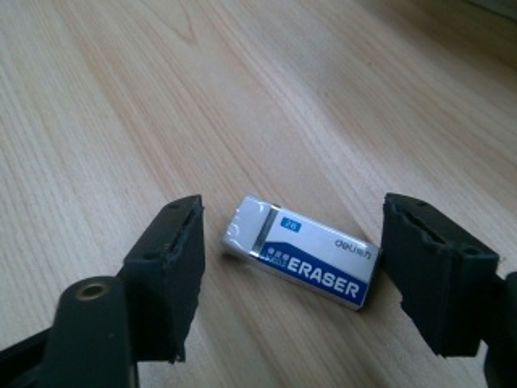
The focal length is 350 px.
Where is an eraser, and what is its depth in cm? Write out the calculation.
Location: (304, 251)
Edge pixels: (231, 222), (370, 279)
Size in the image = sqrt((370 - 231)**2 + (279 - 222)**2) = 150 px
Physical size ~ 4.3 cm
Depth = focal length * physical size / size in the image = 350 * 4.3 / 150 = 10.0 cm
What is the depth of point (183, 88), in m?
0.137
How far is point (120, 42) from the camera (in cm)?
14.8
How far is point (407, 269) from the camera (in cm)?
8.0
